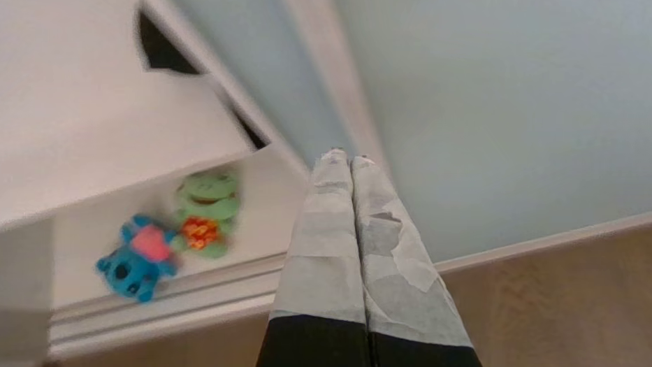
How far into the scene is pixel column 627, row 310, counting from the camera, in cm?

Maybe 85.2 cm.

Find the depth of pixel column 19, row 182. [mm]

Around 532 mm.

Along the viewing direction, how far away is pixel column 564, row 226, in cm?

81.1 cm.

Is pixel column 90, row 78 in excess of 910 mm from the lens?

nope

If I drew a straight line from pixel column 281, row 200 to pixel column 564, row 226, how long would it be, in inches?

Roughly 21.6 in in a straight line.

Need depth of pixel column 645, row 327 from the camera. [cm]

Maybe 83.7 cm.

